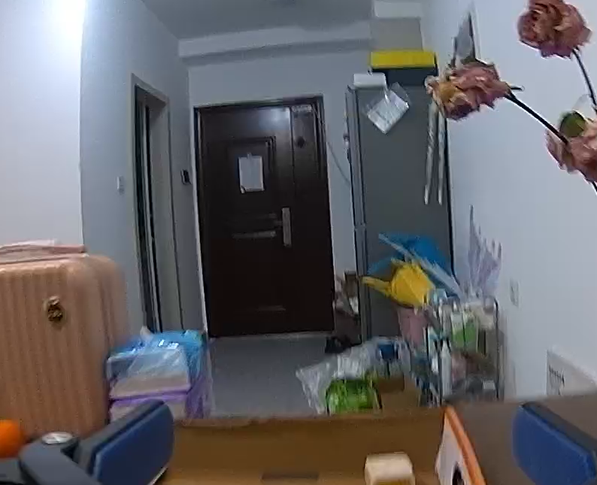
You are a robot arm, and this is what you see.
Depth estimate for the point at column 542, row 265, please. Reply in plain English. 1.57 m.
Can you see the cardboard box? yes
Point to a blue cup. There isn't a blue cup in this view.
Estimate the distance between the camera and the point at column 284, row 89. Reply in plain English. Somewhere near 4.80 m.
